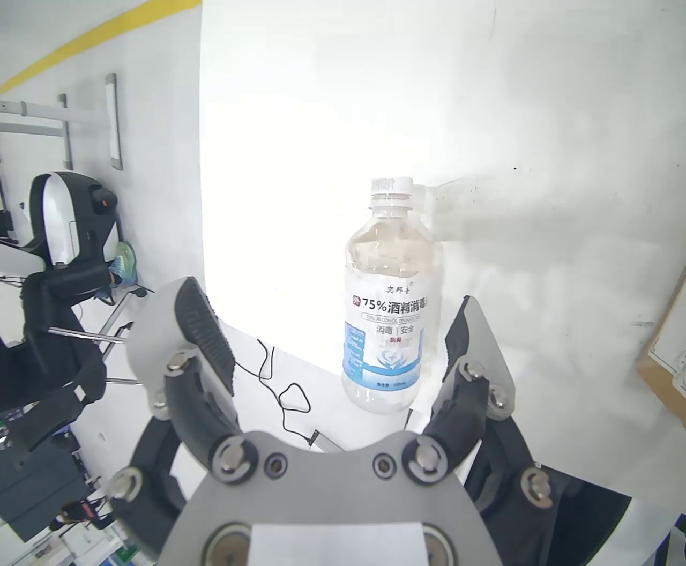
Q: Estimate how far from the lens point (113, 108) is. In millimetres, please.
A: Approximately 1248 millimetres
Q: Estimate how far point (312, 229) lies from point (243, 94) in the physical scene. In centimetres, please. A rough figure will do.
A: Approximately 15 centimetres
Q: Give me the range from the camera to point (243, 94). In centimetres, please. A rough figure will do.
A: Approximately 25 centimetres
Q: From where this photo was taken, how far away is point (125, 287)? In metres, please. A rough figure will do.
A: Approximately 1.58 metres
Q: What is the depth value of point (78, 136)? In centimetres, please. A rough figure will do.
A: Approximately 148 centimetres
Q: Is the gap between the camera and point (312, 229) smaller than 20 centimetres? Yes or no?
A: No
